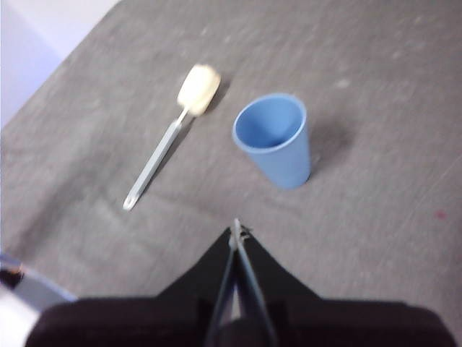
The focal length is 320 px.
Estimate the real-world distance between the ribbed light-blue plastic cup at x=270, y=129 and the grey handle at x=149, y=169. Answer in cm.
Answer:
22.0 centimetres
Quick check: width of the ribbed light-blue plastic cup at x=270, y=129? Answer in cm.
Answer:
7.7 centimetres
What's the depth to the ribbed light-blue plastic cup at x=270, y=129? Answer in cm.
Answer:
41.0 centimetres
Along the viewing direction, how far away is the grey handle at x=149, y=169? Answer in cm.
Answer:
52.3 centimetres
